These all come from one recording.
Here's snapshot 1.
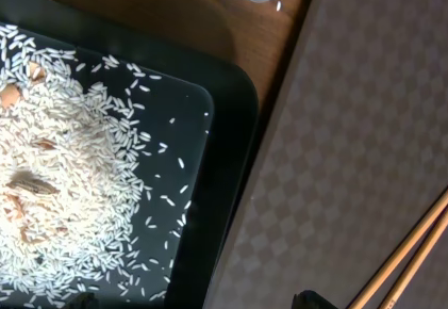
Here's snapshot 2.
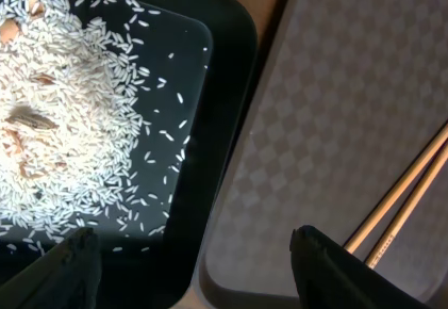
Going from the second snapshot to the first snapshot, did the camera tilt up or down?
Up
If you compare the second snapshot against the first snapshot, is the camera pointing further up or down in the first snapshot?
Up
